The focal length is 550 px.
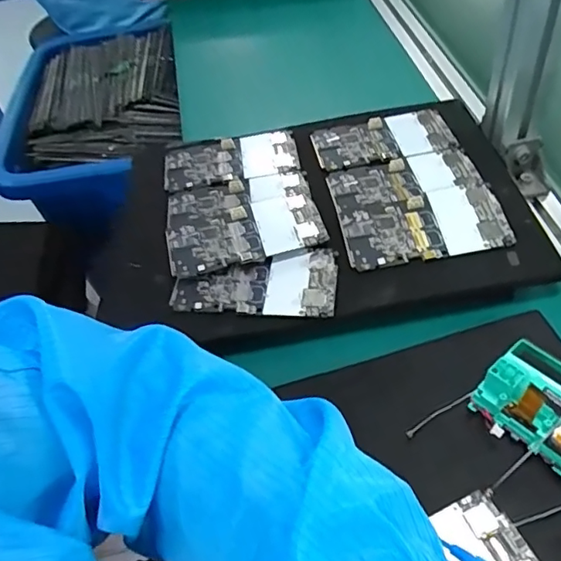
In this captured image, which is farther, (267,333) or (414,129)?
(414,129)

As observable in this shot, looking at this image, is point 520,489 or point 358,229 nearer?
point 520,489

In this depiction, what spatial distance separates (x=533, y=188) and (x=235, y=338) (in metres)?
0.311

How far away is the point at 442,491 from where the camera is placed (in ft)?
1.105

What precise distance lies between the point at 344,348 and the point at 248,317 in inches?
3.26

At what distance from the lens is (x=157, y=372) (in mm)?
299

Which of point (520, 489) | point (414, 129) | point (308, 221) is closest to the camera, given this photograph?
point (520, 489)

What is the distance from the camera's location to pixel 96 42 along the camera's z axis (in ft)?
3.093

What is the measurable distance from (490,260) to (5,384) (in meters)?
0.349

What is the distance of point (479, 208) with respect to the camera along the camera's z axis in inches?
17.94

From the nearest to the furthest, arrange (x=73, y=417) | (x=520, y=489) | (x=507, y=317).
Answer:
1. (x=73, y=417)
2. (x=520, y=489)
3. (x=507, y=317)

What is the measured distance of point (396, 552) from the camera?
0.249 meters

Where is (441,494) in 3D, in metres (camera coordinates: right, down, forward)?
(0.099, 0.132, 0.336)

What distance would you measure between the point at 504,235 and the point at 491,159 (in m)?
0.104

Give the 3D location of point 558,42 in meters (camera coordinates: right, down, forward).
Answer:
(0.226, -0.194, 0.445)

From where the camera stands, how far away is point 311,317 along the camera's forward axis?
0.419 m

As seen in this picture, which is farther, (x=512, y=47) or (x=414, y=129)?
(x=414, y=129)

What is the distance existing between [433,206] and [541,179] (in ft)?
0.424

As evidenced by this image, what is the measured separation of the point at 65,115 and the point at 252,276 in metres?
0.617

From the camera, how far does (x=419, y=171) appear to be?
0.499m

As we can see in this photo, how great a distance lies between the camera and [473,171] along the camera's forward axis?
0.494 m

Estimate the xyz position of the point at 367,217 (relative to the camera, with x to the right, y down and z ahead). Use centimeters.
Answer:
(7.4, -5.4, 46.4)

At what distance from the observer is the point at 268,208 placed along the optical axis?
1.583 ft
